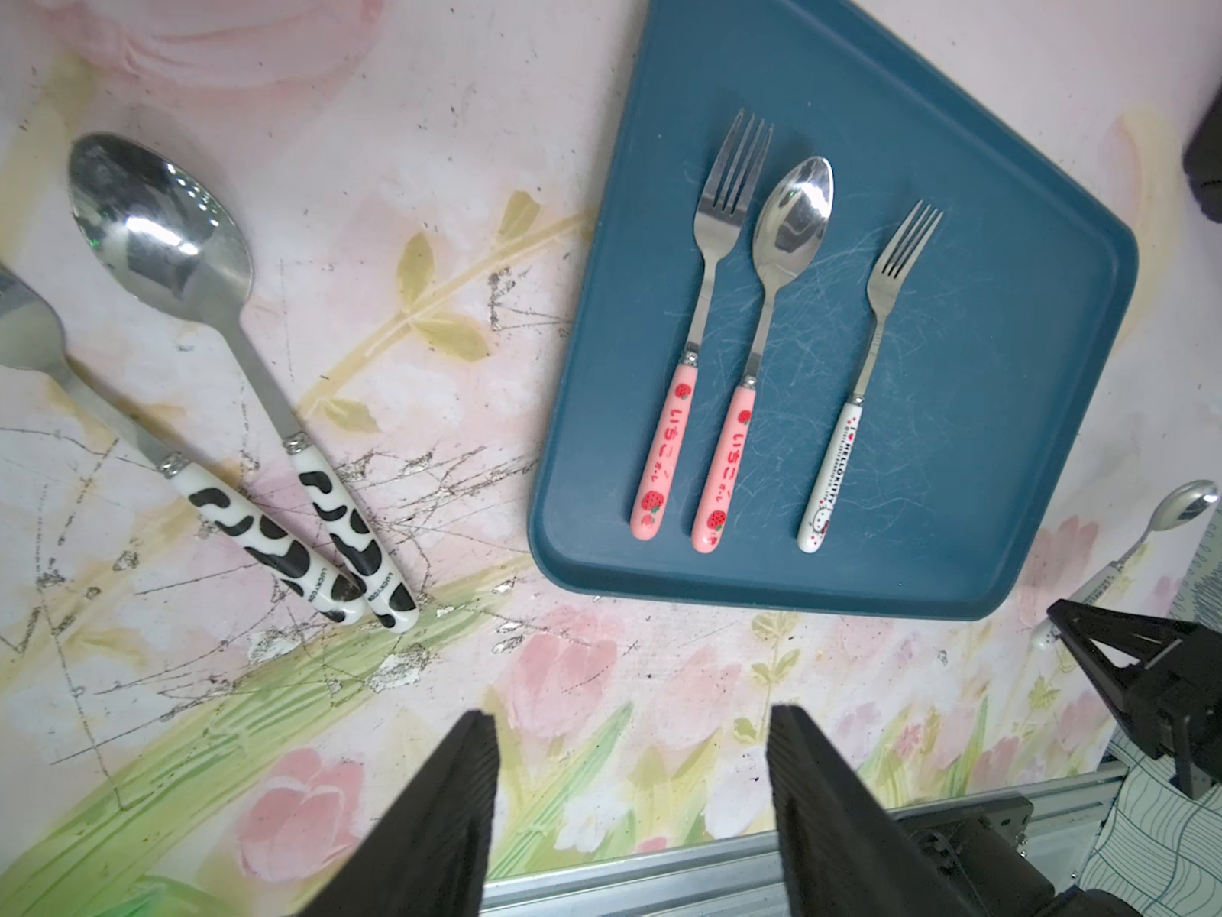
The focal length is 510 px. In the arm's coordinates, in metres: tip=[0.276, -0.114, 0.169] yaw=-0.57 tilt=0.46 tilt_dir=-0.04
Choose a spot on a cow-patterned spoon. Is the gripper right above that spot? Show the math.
Cow-patterned spoon: pixel (161, 234)
Where the gripper would land: (500, 488)
Error right in the image: about -0.097 m
Error up in the image: about 0.094 m
Image right, in the arm's axes = (cos(yaw), sin(yaw)) = (cos(-0.57), sin(-0.57)) = (0.842, -0.540)
Image up, in the arm's axes = (-sin(yaw), cos(yaw)) = (0.540, 0.842)
Move = error right * image right + error up * image up = -0.097 * (0.842, -0.540) + 0.094 * (0.540, 0.842) = (-0.031, 0.132) m
Target = tip + move = (0.276, -0.114) + (-0.031, 0.132) = (0.245, 0.018) m
Distance to move = sqrt((-0.031)^2 + 0.132^2) = 0.136 m
Lined up (within 0.02 m)? 0.136 >= 0.02, so no
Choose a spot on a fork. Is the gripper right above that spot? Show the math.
Fork: pixel (731, 179)
Where the gripper would land: (500, 488)
Error right in the image: about 0.105 m
Error up in the image: about 0.124 m
Image right, in the arm's axes = (cos(yaw), sin(yaw)) = (cos(-0.57), sin(-0.57)) = (0.842, -0.540)
Image up, in the arm's axes = (-sin(yaw), cos(yaw)) = (0.540, 0.842)
Move = error right * image right + error up * image up = 0.105 * (0.842, -0.540) + 0.124 * (0.540, 0.842) = (0.155, 0.048) m
Target = tip + move = (0.276, -0.114) + (0.155, 0.048) = (0.431, -0.066) m
Distance to move = sqrt(0.155^2 + 0.048^2) = 0.162 m
Lined up (within 0.02 m)? 0.162 >= 0.02, so no
